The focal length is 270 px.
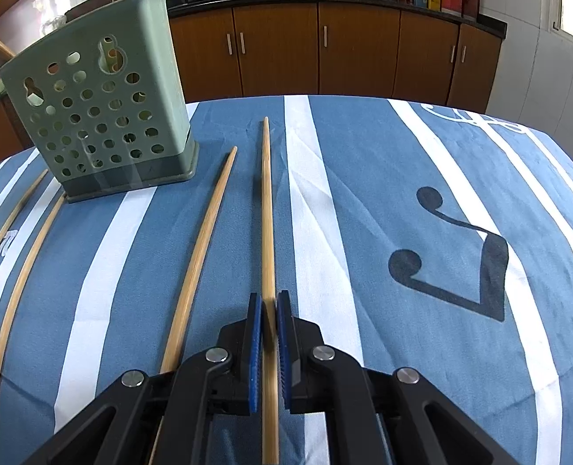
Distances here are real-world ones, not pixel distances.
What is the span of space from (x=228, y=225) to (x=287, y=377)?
113mm

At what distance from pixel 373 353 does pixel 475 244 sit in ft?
0.352

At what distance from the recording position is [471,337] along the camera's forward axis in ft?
0.371

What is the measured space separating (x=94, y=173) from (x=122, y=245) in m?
0.075

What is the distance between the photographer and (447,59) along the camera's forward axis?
1.078 m

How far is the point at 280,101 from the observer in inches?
11.34

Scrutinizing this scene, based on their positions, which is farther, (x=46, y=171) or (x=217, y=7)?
(x=217, y=7)

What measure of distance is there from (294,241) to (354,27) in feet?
4.288

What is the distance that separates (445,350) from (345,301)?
60mm

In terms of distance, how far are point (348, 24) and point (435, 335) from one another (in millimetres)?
1345

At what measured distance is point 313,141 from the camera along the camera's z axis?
9.01 inches

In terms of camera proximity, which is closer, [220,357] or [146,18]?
[220,357]

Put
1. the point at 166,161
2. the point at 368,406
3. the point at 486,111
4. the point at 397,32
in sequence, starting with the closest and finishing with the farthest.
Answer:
the point at 368,406 → the point at 166,161 → the point at 397,32 → the point at 486,111

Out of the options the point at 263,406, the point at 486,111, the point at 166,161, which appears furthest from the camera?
the point at 486,111

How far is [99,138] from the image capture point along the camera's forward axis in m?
0.155

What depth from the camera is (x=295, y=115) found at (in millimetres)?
263

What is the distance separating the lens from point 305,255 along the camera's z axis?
15.1 cm

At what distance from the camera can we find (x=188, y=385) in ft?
0.194

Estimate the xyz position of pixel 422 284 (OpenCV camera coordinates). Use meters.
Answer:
(0.076, 0.028, 0.137)

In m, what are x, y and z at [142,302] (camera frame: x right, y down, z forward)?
(-0.078, 0.038, 0.131)

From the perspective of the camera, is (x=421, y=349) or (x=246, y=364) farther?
(x=421, y=349)

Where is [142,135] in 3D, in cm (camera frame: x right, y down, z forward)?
(-10.0, -6.8, 16.4)

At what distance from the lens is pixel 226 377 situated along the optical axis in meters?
0.068
